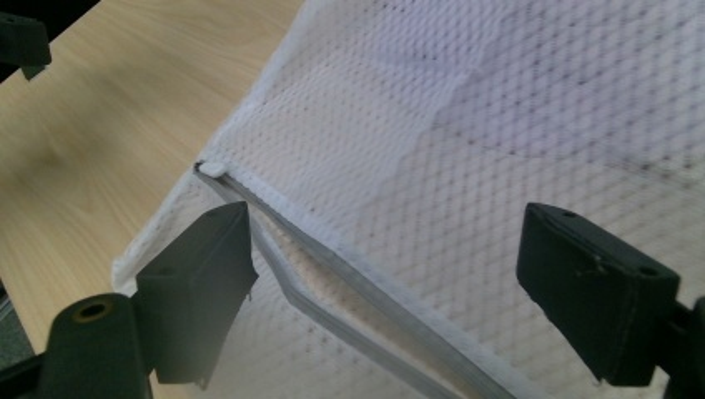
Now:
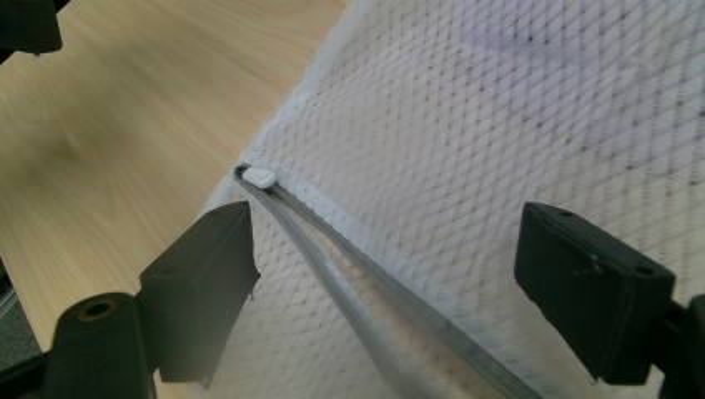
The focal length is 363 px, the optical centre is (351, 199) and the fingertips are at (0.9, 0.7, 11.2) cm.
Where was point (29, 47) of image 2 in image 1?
[24, 63]
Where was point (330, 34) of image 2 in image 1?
[272, 55]
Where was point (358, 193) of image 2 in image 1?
[290, 179]
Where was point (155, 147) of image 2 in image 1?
[130, 152]
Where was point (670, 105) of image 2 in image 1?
[498, 97]
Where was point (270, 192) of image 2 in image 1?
[222, 181]
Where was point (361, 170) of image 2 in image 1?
[295, 161]
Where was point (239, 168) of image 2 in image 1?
[197, 163]
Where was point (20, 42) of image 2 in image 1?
[18, 59]
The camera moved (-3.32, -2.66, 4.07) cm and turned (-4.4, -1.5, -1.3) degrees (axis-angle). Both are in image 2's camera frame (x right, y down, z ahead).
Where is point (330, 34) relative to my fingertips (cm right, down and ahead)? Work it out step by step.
Same point in image 1: (272, 55)
Lens distortion: small
Corrected for the turn = (272, 55) rotated by (4.4, 1.5, 1.3) degrees = (283, 21)
Shift in x = 283 - 330 = -47 px
Pixels from centre = 283 - 351 = -68 px
Depth = (focal length * move right - pixels from centre * move ahead) / shift = (363 * (-3.32) - (-68) * 4.07) / (-47) = (-1205.16 - (-276.76)) / (-47) = -928.4 / (-47) = 19.8 cm
Right of the camera = (x - centre x) * depth / focal length = (330 - 351) * 19.8 / 363 = -1.1 cm
Down from the camera = (y - centre y) * depth / focal length = (34 - 199) * 19.8 / 363 = -9.0 cm
From the fingertips = (right, down, depth) - fingertips = (-1.1, -9.0, 19.8) - (0.9, 0.7, 11.2) = (-2.0, -9.7, 8.6) cm
Between the fingers? no
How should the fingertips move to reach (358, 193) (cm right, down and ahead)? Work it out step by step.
Same point in image 1: (290, 179)
Lens distortion: small
Corrected for the turn = (290, 179) rotated by (4.4, 1.5, 1.3) degrees = (300, 150)
Shift in x = 300 - 358 = -58 px
Pixels from centre = 300 - 351 = -51 px
Depth = (focal length * move right - pixels from centre * move ahead) / shift = (363 * (-3.32) - (-51) * 4.07) / (-58) = (-1205.16 - (-207.57)) / (-58) = -997.59 / (-58) = 17.2 cm
Right of the camera = (x - centre x) * depth / focal length = (358 - 351) * 17.2 / 363 = 0.3 cm
Down from the camera = (y - centre y) * depth / focal length = (193 - 199) * 17.2 / 363 = -0.3 cm
From the fingertips = (right, down, depth) - fingertips = (0.3, -0.3, 17.2) - (0.9, 0.7, 11.2) = (-0.6, -1.0, 6.0) cm
Between the fingers? no
